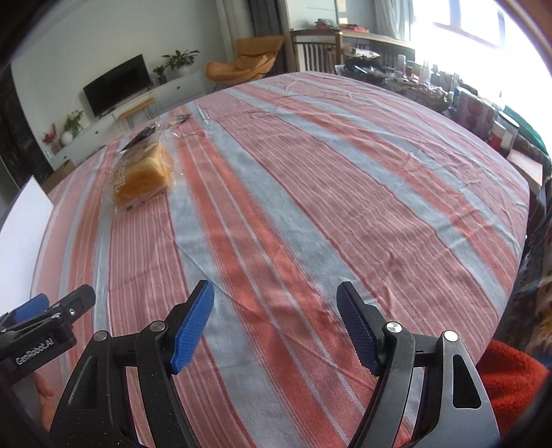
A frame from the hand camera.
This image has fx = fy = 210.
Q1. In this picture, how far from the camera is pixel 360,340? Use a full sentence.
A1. Seen from the camera, pixel 360,340 lies at a depth of 0.076 m.

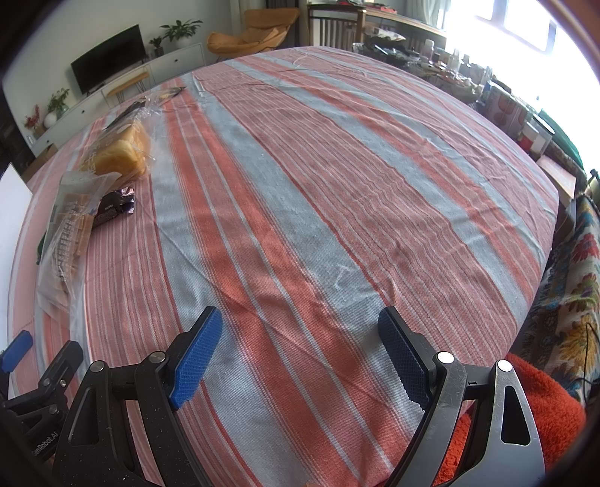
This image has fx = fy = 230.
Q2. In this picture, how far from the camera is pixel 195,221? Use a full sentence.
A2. Seen from the camera, pixel 195,221 lies at a depth of 0.154 m.

